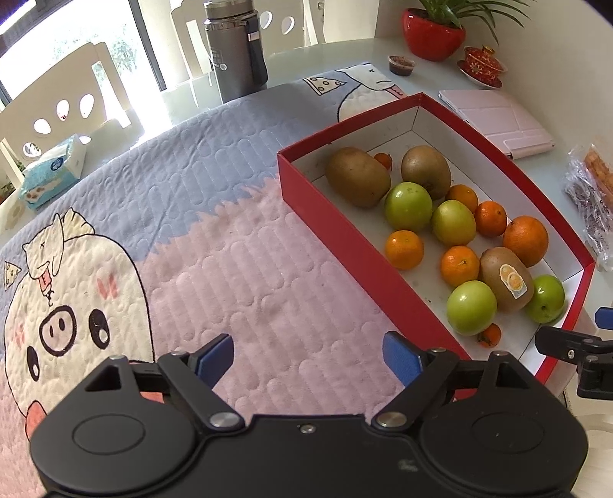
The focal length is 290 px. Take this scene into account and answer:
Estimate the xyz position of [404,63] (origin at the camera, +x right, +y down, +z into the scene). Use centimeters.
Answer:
(19.2, -40.7, 43.8)

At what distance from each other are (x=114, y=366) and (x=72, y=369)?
25.2 cm

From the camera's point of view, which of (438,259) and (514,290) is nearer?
(514,290)

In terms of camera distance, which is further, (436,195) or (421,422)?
(436,195)

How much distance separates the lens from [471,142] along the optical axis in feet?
0.911

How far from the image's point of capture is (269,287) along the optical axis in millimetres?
259

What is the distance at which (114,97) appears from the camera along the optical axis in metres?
0.445

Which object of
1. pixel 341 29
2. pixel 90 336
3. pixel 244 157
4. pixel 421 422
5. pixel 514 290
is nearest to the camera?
pixel 421 422

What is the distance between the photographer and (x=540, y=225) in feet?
0.734

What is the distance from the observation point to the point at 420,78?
1.502 feet

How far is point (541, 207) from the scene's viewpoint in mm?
239

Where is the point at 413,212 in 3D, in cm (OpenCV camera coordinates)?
(9.8, -5.1, 24.9)

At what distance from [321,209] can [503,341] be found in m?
0.222

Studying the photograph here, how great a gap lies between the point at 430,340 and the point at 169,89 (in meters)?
0.613

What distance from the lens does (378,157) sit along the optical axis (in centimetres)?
30.1

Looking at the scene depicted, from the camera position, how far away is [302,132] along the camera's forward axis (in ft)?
1.116

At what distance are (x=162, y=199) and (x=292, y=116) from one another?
20.2cm

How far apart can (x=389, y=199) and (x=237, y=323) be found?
0.180 m

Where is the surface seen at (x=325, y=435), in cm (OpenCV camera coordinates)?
(0.4, 3.7, 5.5)

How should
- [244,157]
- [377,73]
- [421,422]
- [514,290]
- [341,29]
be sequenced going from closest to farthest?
1. [421,422]
2. [514,290]
3. [244,157]
4. [377,73]
5. [341,29]

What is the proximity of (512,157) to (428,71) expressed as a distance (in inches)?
11.14

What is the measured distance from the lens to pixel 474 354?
0.229 meters
